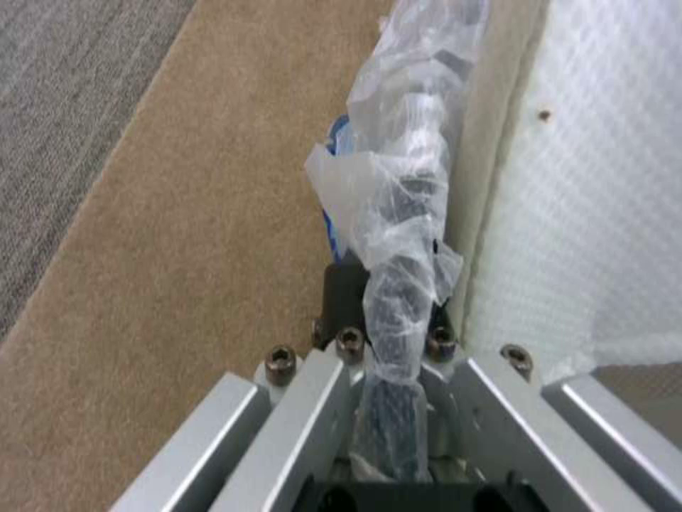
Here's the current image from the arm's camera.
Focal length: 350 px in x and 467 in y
the spot at pixel (x=68, y=180)/the spot at pixel (x=204, y=414) farther from lens: the spot at pixel (x=68, y=180)
the spot at pixel (x=189, y=113) depth estimate: 480 mm
farther one between the spot at pixel (x=214, y=283) and the spot at pixel (x=206, y=32): the spot at pixel (x=206, y=32)
